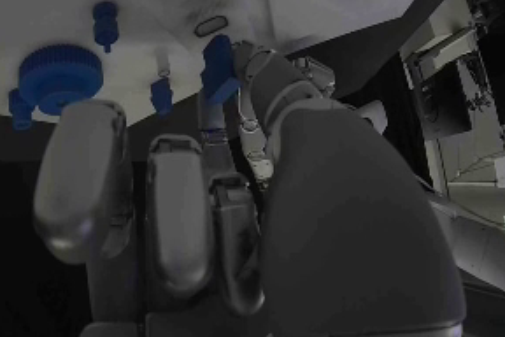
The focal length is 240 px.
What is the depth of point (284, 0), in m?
0.15
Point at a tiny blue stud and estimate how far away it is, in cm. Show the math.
Location: (106, 32)
Opposite edges: (106, 2), (106, 51)
Size in pixels = 51 − 2 = 49 px
Real size ≈ 2.2 cm
Distance = focal length × real size / size in pixels = 240 × 2.2 / 49 = 10.8 cm
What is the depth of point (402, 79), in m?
1.39
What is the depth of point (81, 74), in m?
0.13
